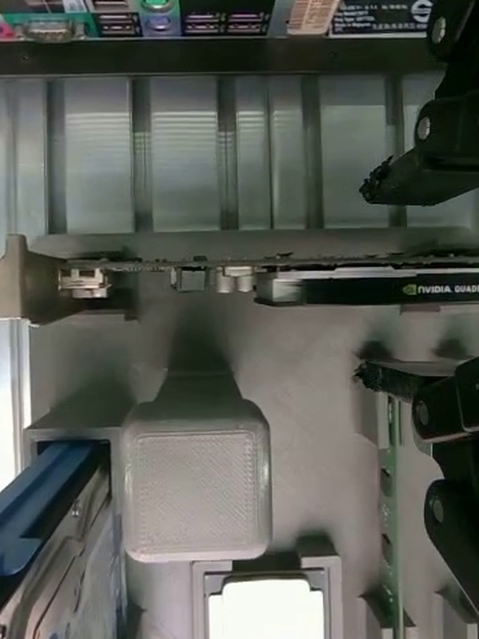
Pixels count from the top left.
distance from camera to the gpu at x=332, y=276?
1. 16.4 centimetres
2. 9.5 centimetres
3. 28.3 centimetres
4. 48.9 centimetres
1.
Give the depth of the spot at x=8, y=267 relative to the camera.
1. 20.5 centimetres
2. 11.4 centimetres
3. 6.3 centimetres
2.
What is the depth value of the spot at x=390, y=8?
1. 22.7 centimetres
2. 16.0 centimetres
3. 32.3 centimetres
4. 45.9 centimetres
1.
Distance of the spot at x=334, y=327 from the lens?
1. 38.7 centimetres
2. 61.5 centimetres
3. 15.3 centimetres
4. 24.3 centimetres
4.
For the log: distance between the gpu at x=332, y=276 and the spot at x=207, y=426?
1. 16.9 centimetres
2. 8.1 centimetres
2.
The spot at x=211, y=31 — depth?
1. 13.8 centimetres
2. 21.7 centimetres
2.
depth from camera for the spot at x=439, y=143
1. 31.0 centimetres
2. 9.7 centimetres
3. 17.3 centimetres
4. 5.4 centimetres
2.
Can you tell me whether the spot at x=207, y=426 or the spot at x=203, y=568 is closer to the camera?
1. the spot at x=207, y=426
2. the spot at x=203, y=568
1.
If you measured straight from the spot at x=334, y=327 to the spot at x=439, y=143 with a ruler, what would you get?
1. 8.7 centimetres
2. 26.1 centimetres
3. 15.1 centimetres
3.
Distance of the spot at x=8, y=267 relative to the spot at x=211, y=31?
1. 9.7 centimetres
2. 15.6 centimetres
2.
